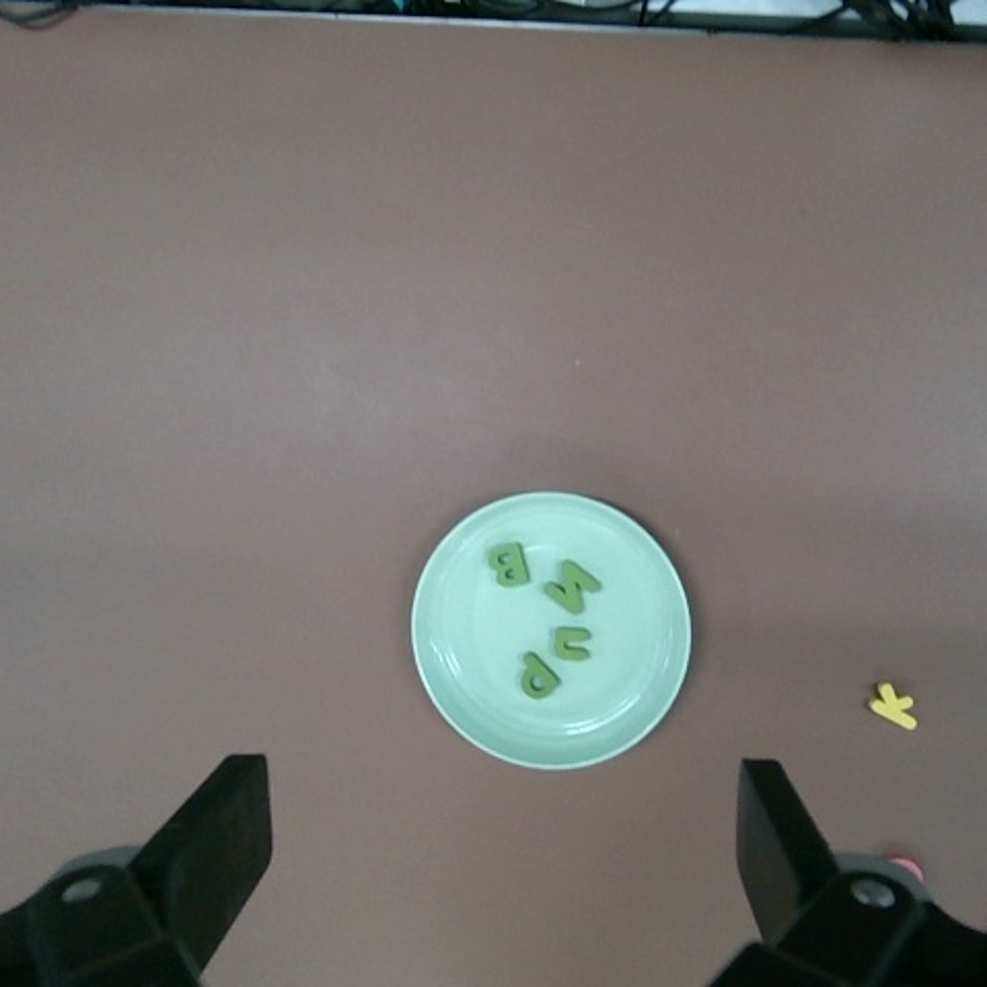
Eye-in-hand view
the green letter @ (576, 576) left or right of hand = Right.
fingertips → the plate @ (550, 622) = 42.5 cm.
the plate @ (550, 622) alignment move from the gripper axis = Right by 0.7 cm, down by 6.3 cm.
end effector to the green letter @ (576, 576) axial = 41.4 cm.
